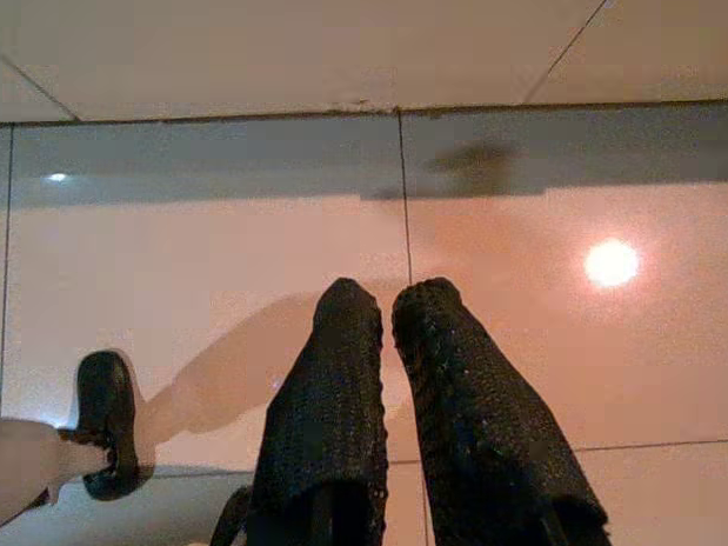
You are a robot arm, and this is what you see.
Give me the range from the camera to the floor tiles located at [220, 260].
658 mm

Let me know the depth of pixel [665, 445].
661 mm

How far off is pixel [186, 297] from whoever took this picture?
648 mm

